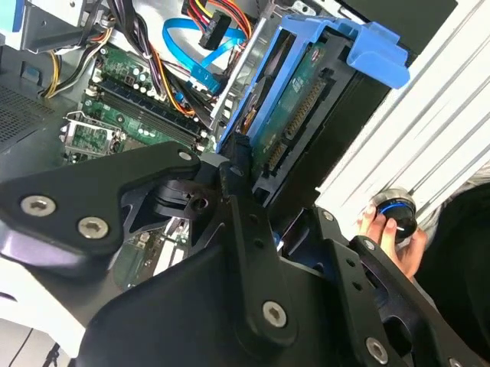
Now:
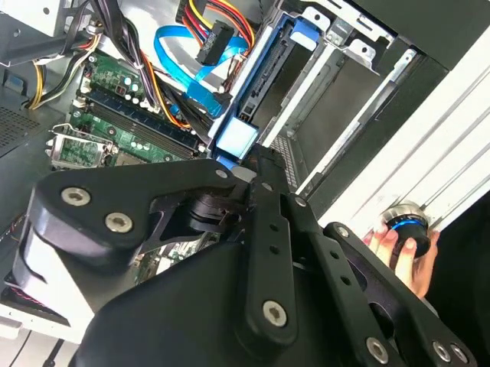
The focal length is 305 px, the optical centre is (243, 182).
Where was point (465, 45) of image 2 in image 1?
[429, 33]
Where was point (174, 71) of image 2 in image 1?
[182, 55]
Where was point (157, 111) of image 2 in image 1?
[163, 99]
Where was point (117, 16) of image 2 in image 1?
[130, 10]
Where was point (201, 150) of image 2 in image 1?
[203, 135]
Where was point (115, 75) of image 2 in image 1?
[125, 66]
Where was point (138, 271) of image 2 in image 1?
[144, 252]
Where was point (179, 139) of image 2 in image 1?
[183, 125]
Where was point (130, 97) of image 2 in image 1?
[138, 86]
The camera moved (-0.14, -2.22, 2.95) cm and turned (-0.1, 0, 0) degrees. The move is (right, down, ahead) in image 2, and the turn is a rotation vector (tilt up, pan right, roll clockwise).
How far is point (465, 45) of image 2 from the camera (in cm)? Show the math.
In image 1: (429, 33)
Lens distortion: small
Without the rotation = (429, 33) rotated by (0.1, 0, 0) degrees = (429, 32)
Shift in x = 429 - 465 = -36 px
Pixels from centre = 429 - 243 = 186 px
Depth = (focal length * move right - pixels from centre * move ahead) / shift = (305 * (-0.14) - 186 * 2.95) / (-36) = (-42.7 - 548.7) / (-36) = -591.4 / (-36) = 16.4 cm
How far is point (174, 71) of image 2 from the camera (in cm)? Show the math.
In image 1: (182, 55)
Lens distortion: small
Without the rotation = (182, 55) rotated by (0.1, 0, 0) degrees = (182, 54)
Shift in y = 54 - 71 = -17 px
Pixels from centre = 54 - 182 = -128 px
Depth = (focal length * move down - pixels from centre * move ahead) / shift = (305 * (-2.22) - (-128) * 2.95) / (-17) = (-677.1 - (-377.6)) / (-17) = -299.5 / (-17) = 17.6 cm
